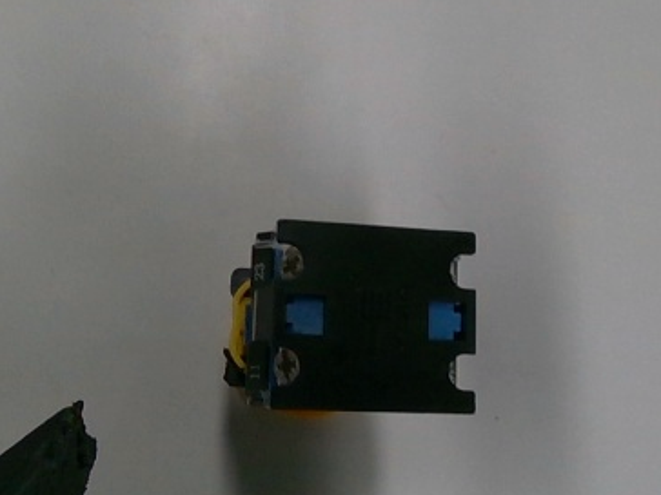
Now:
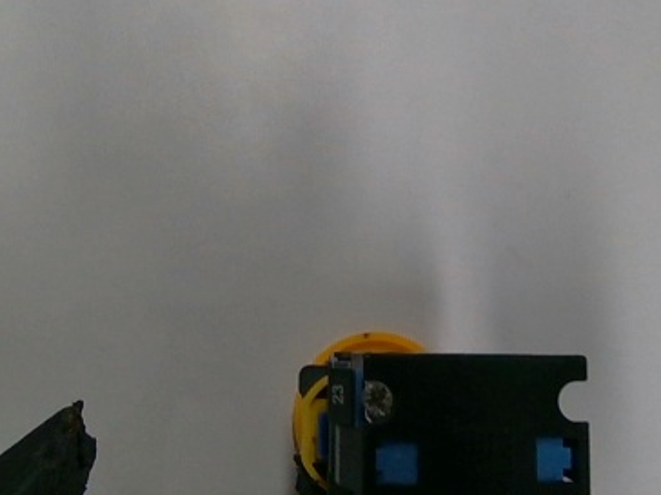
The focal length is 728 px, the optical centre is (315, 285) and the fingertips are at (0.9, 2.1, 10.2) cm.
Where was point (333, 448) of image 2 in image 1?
[254, 319]
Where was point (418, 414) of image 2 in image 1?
[325, 273]
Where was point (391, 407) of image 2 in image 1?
[302, 270]
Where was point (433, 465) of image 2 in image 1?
[336, 319]
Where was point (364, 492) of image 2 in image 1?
[274, 340]
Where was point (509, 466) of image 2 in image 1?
[405, 324]
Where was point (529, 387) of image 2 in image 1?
[424, 256]
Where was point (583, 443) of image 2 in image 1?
[471, 309]
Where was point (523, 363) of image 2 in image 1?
[420, 236]
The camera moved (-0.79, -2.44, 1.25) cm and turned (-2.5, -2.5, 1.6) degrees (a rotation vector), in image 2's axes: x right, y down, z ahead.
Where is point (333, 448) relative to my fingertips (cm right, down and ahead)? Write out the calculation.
Same point in image 1: (254, 319)
Lens distortion: small
With the camera's turn undone = (254, 319) rotated by (2.5, 2.5, -1.6) degrees = (286, 288)
Disparity in y = 288 - 448 = -160 px
Pixels from centre = 288 - 285 = 3 px
Depth = (focal length × move down - pixels from centre × move ahead) / disparity = (728 × (-2.44) - 3 × 1.25) / (-160) = (-1776.32 - 3.75) / (-160) = -1780.07 / (-160) = 11.1 cm
Right of the camera = (x - centre x) × depth / focal length = (333 - 315) × 11.1 / 728 = 0.3 cm
Down from the camera = (y - centre y) × depth / focal length = (448 - 285) × 11.1 / 728 = 2.5 cm
From the fingertips = (right, down, depth) - fingertips = (0.3, 2.5, 11.1) - (0.9, 2.1, 10.2) = (-0.6, 0.4, 0.9) cm
Between the fingers? maybe
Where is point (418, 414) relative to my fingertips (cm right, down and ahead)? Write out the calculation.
Same point in image 1: (325, 273)
Lens distortion: small
With the camera's turn undone = (325, 273) rotated by (2.5, 2.5, -1.6) degrees = (356, 240)
Disparity in y = 240 - 414 = -174 px
Pixels from centre = 240 - 285 = -45 px
Depth = (focal length × move down - pixels from centre × move ahead) / disparity = (728 × (-2.44) - (-45) × 1.25) / (-174) = (-1776.32 - (-56.25)) / (-174) = -1720.07 / (-174) = 9.9 cm
Right of the camera = (x - centre x) × depth / focal length = (418 - 315) × 9.9 / 728 = 1.4 cm
Down from the camera = (y - centre y) × depth / focal length = (414 - 285) × 9.9 / 728 = 1.8 cm
From the fingertips = (right, down, depth) - fingertips = (1.4, 1.8, 9.9) - (0.9, 2.1, 10.2) = (0.5, -0.3, -0.3) cm
Between the fingers? yes
